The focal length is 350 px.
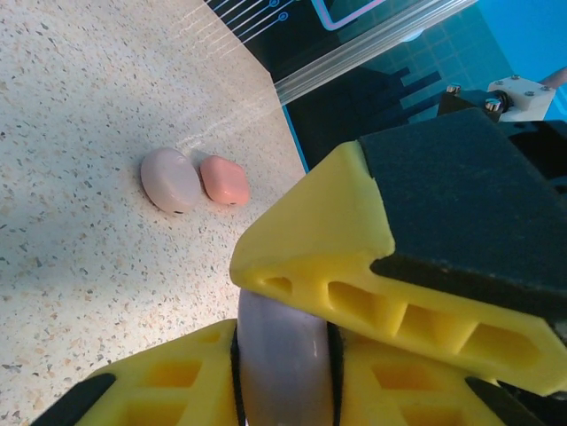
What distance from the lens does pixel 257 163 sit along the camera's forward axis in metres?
0.45

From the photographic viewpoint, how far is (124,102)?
253mm

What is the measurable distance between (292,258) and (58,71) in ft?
0.72

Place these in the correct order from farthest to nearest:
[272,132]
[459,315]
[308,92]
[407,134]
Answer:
[308,92]
[272,132]
[407,134]
[459,315]

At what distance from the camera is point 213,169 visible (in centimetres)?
30.2

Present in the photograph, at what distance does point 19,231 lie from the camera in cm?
15.1

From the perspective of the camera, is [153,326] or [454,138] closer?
[454,138]

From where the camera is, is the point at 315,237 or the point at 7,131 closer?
the point at 315,237

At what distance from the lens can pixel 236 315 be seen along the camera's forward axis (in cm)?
27.5

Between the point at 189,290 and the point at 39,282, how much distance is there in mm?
99

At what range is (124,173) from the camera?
224mm

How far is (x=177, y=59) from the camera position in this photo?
1.177 ft

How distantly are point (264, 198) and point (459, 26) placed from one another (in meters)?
0.55

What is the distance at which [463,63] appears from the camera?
2.117 ft

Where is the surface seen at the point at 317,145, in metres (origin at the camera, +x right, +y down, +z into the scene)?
(0.074, -0.146, 0.748)

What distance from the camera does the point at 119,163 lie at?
0.22 m

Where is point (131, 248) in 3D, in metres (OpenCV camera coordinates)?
(-0.091, 0.021, 0.205)

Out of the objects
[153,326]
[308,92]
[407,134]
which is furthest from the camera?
[308,92]

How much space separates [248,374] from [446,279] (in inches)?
1.71

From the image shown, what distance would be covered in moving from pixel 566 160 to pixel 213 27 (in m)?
0.53

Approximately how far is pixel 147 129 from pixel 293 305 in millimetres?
238

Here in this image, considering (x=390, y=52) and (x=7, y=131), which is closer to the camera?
(x=7, y=131)

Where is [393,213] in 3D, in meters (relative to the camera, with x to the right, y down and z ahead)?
(0.018, 0.000, 0.057)
